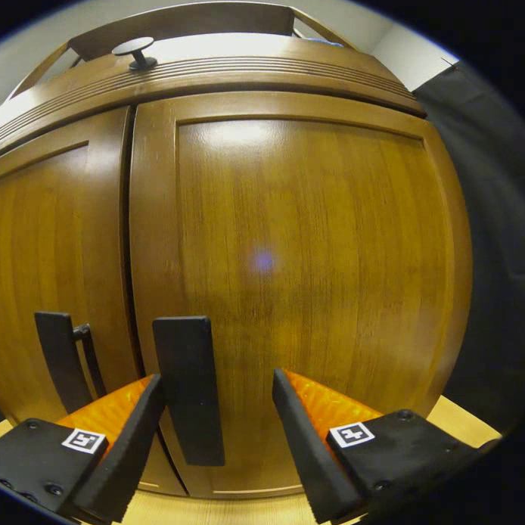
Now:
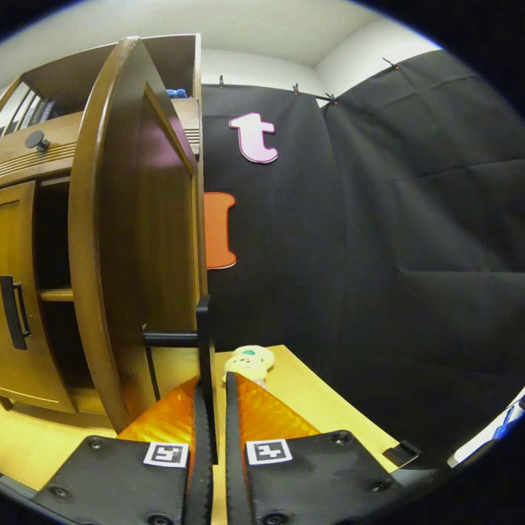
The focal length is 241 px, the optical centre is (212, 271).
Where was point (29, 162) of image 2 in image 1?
[115, 83]
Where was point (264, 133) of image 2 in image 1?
hidden
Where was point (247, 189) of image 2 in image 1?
hidden
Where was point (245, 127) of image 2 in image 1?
hidden
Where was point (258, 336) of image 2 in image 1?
hidden
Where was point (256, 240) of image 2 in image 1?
hidden
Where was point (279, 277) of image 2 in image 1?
hidden
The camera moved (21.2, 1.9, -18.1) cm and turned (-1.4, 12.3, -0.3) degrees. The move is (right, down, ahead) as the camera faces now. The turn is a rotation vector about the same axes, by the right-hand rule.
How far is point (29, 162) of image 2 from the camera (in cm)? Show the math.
In image 1: (115, 83)
Lens distortion: too large to triangulate
Estimated depth ≈ 30.0 cm
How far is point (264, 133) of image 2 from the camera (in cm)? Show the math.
In image 1: hidden, so can't triangulate
Estimated depth ≈ 88.0 cm
